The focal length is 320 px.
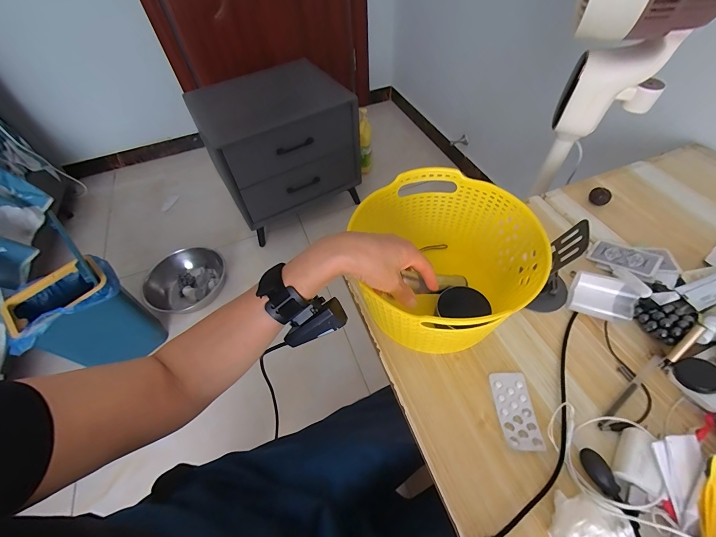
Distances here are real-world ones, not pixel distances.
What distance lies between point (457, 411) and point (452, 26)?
1844mm

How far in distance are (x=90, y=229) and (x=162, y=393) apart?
1.45m

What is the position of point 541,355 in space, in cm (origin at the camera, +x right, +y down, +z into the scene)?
(23.9, 11.4, 42.0)

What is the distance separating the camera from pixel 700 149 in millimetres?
634

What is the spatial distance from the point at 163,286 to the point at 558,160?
121.5 centimetres

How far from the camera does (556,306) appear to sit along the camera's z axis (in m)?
0.46

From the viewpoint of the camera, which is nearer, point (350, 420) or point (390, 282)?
point (390, 282)

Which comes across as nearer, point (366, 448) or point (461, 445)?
point (461, 445)

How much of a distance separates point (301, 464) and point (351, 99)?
3.113 ft

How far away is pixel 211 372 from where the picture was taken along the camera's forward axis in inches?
12.45

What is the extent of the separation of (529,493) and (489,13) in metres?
2.10

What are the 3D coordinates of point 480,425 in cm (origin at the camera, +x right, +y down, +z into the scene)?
(14.5, 18.6, 38.0)

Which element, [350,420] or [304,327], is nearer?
[304,327]

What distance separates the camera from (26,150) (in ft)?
3.97

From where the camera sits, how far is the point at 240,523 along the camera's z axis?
0.38m

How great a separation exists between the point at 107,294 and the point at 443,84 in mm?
1858

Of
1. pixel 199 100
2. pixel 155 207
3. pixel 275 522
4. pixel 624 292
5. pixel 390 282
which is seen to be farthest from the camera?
pixel 155 207

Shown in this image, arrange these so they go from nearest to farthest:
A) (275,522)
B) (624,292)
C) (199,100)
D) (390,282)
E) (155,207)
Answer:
(390,282)
(275,522)
(624,292)
(199,100)
(155,207)

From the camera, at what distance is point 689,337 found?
1.254 feet

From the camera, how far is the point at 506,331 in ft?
1.45

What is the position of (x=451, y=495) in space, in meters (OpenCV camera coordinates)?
(0.100, 0.244, 0.346)

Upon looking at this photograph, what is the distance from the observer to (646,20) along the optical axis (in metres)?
0.44

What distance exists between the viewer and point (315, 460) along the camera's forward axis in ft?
1.40
